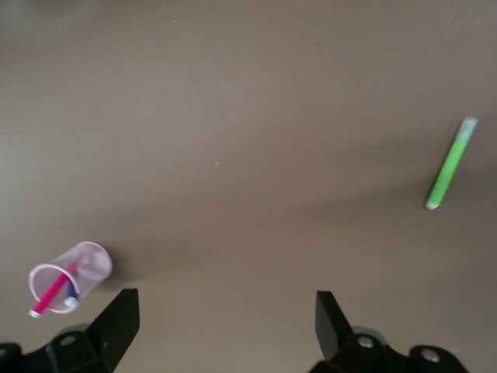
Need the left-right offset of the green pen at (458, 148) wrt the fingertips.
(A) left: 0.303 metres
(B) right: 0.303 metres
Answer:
(B) right: 0.303 metres
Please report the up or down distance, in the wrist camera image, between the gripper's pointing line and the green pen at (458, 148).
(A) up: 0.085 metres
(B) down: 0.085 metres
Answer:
(A) up: 0.085 metres
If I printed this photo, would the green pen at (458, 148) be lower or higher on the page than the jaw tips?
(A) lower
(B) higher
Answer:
(B) higher
